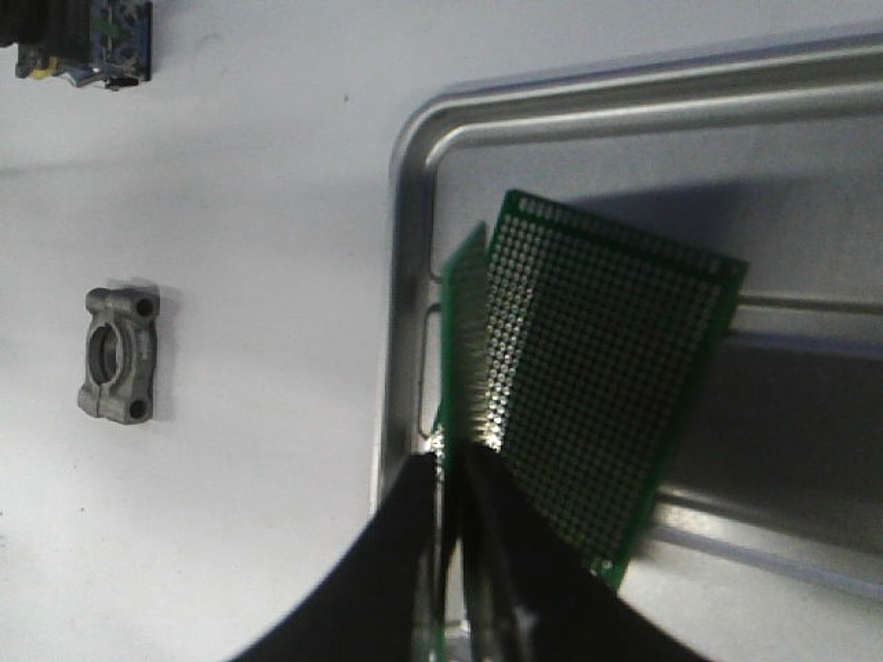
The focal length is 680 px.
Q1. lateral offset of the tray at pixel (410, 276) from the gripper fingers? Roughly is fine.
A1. 1 cm left

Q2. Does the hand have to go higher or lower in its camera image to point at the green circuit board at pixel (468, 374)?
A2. Up

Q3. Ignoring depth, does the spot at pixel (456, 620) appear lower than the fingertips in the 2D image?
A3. Yes

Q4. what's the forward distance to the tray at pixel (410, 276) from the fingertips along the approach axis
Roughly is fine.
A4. 8 cm

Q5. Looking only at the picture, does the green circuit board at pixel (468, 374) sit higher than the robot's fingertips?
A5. Yes

